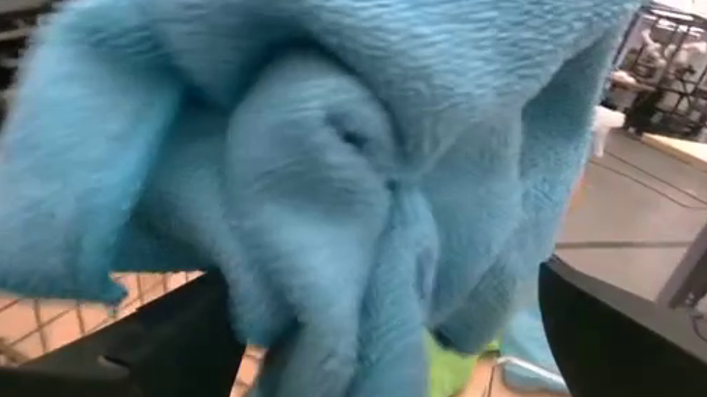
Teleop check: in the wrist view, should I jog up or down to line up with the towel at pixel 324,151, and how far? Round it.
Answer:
3 centimetres up in the tool frame.
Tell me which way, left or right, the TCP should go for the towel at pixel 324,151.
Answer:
Hmm, left.
